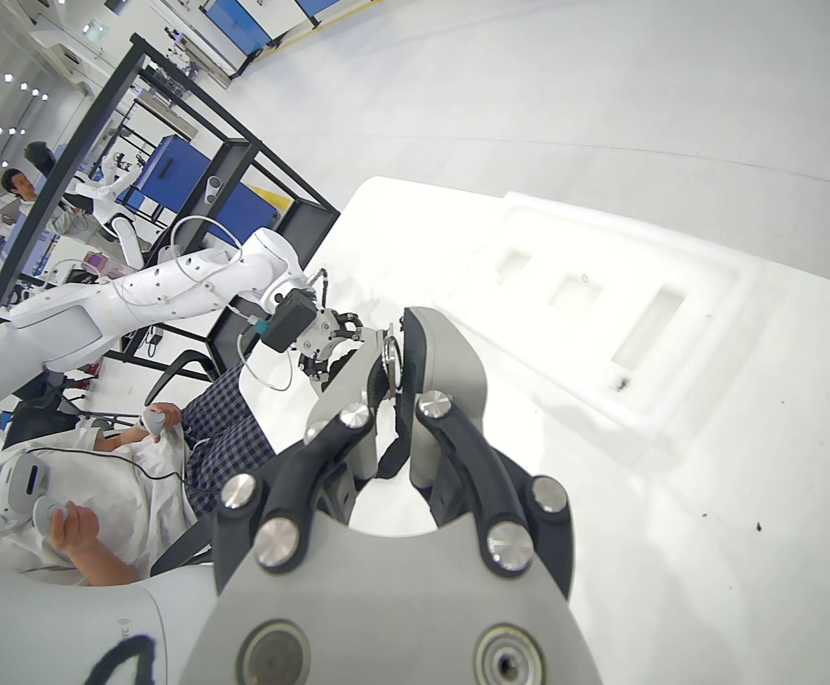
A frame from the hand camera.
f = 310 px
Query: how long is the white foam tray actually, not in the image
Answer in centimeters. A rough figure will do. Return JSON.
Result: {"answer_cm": 30}
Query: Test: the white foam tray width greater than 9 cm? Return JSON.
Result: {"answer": true}
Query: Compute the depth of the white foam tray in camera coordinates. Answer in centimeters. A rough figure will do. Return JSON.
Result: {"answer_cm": 33}
